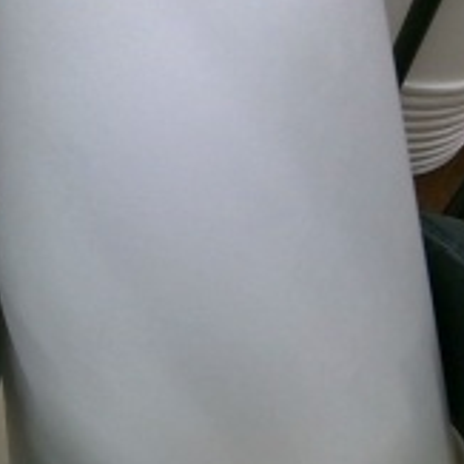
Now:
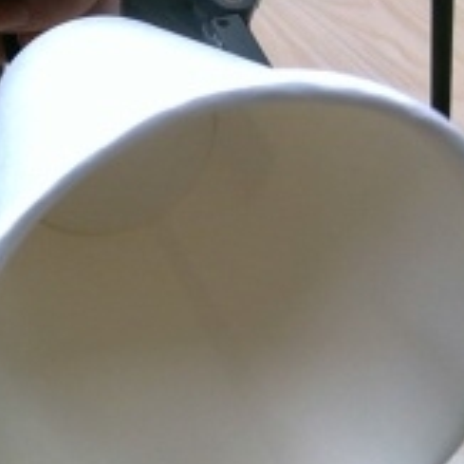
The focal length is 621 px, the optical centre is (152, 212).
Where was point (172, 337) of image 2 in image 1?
out of view
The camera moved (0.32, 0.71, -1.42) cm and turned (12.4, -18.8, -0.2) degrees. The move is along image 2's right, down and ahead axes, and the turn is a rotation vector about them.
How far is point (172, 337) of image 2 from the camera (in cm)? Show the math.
In image 1: out of view, so can't triangulate
Estimated depth ≈ 11.1 cm
